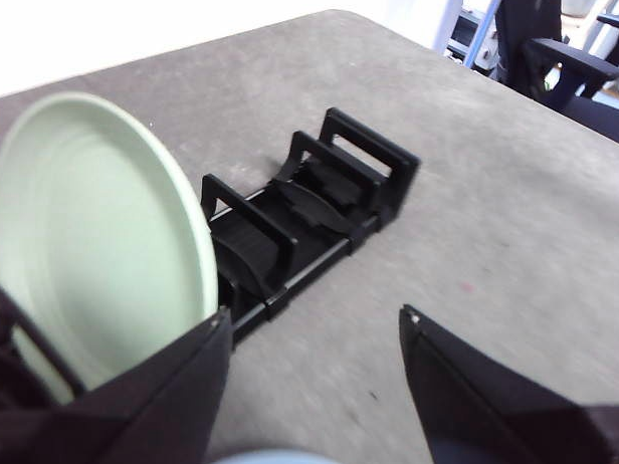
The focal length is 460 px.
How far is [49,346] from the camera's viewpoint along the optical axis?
26.7cm

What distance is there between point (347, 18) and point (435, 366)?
0.894m

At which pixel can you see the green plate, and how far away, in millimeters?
[92,234], 284 millimeters

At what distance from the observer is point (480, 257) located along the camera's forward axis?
479 millimetres

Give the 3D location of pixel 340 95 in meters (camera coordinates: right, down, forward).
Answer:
(0.045, -0.201, 0.671)

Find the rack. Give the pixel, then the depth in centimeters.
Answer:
(308, 208), 46.1 centimeters

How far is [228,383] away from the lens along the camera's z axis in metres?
0.342

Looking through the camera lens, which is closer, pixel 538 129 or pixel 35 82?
pixel 35 82

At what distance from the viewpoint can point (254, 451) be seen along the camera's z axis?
1.023ft

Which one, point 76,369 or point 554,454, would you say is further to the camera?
point 76,369

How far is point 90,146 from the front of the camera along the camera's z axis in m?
0.265

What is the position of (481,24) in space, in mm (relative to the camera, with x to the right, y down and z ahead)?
(413, -498, 1092)

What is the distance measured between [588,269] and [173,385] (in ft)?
1.701

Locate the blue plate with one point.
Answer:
(273,460)

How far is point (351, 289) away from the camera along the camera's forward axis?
0.421 metres

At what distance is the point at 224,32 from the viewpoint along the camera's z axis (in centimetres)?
73.2

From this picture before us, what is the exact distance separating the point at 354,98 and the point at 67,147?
0.472m

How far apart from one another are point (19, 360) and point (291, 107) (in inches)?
17.43

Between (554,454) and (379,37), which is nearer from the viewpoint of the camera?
(554,454)

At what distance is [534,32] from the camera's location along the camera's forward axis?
1.401m
